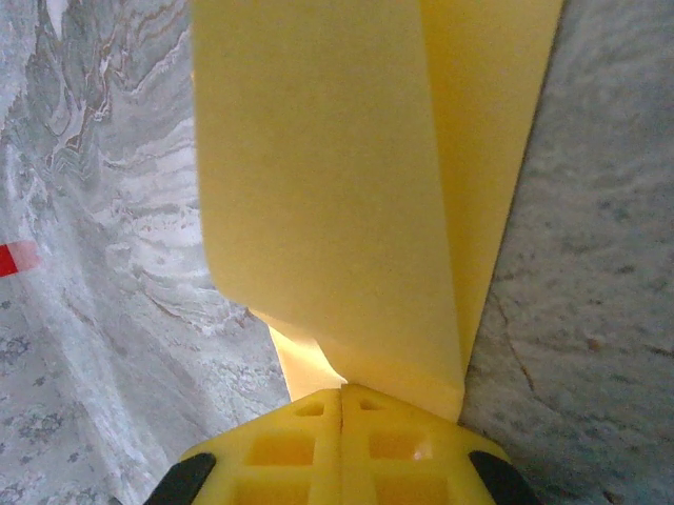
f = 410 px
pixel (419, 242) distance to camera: 7 cm.
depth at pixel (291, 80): 7 cm.
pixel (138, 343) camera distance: 20 cm.
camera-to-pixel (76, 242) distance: 22 cm.
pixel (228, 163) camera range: 10 cm.
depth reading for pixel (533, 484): 7 cm.
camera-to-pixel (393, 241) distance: 7 cm.
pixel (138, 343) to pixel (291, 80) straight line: 17 cm.
